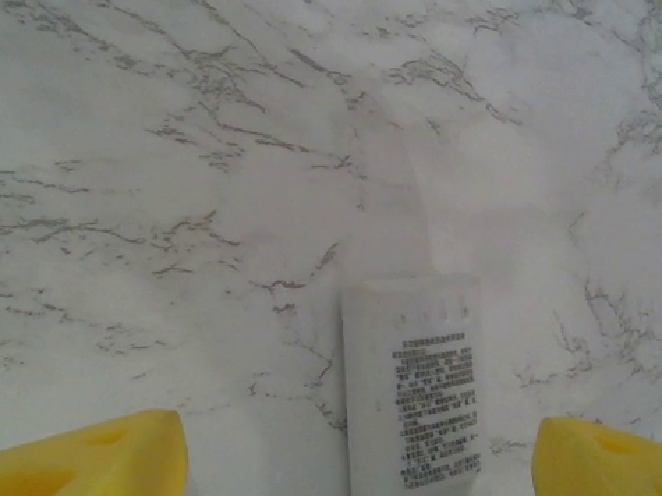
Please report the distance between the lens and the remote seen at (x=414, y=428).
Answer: 0.156m
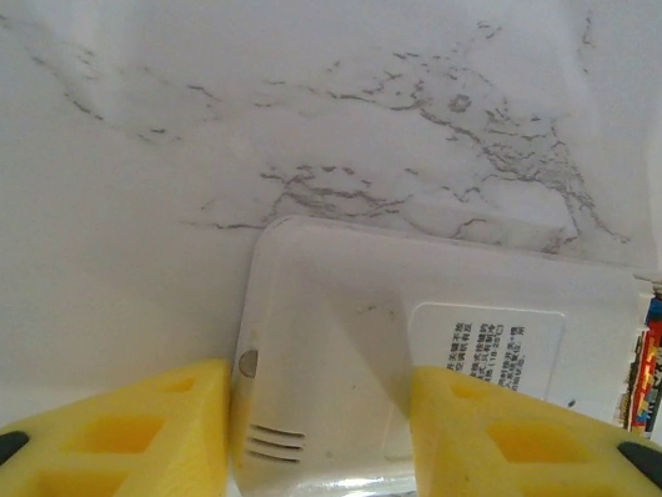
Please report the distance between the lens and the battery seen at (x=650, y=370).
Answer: 0.132m
